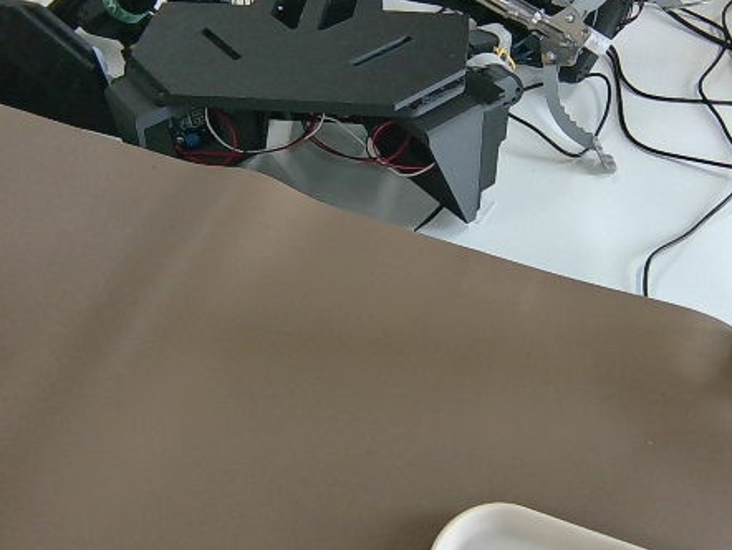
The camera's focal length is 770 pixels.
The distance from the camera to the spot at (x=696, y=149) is 64.2 centimetres.
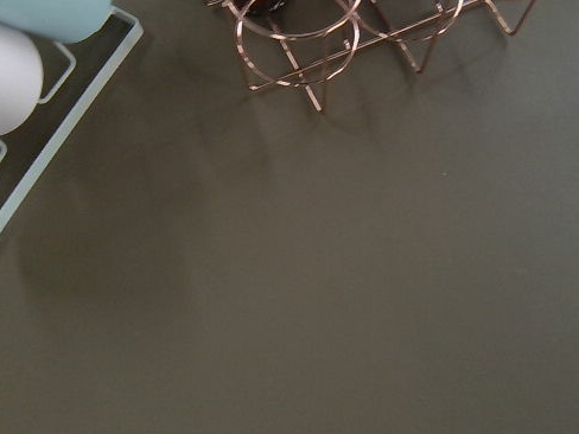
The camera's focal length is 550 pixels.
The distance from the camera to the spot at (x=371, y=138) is 41.4 centimetres.
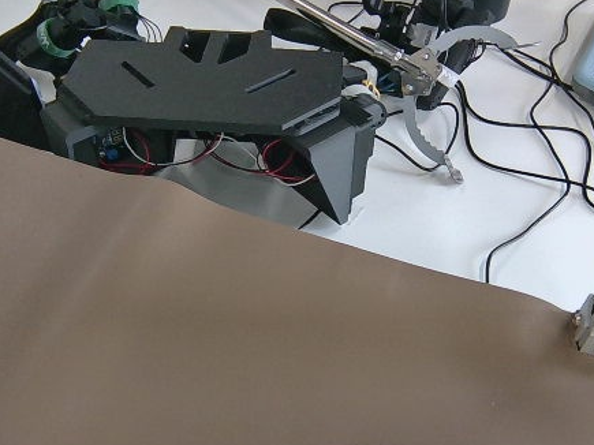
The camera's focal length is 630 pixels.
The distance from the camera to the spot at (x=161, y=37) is 82.3 centimetres.
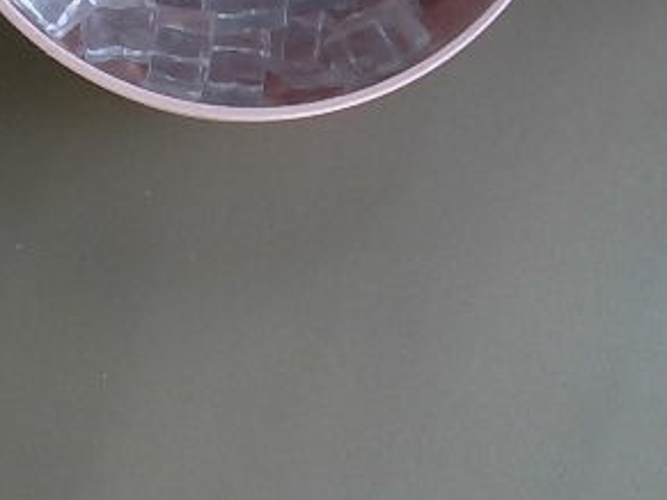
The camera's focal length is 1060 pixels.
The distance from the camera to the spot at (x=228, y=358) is 39.1 centimetres.
